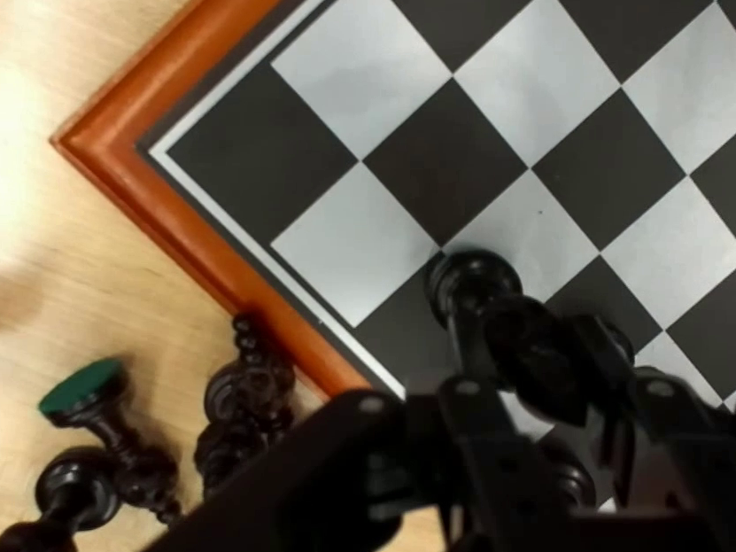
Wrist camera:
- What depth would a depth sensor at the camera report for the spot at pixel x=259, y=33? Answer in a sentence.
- The spot at pixel x=259, y=33 has a depth from the camera of 20.1 centimetres.
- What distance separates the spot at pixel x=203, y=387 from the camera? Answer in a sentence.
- The scene depth at the spot at pixel x=203, y=387 is 24.6 centimetres.
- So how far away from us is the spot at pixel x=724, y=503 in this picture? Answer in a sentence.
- The depth of the spot at pixel x=724, y=503 is 8.5 centimetres.
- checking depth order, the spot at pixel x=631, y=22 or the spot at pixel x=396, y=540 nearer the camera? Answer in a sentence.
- Of the spot at pixel x=396, y=540 and the spot at pixel x=631, y=22, the one nearer the lens is the spot at pixel x=631, y=22.
